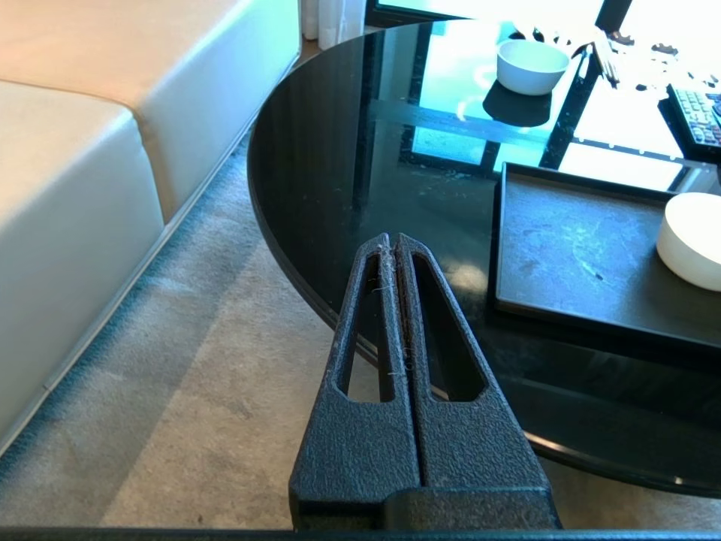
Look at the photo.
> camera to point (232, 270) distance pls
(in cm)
Depth: 110.8 centimeters.
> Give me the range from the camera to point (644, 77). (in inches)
Depth: 35.2 inches.
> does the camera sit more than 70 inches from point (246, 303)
No
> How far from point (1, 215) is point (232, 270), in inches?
It comes to 22.0 inches.
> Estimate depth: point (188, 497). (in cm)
Depth: 75.4 centimeters.
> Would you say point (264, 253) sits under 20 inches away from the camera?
No
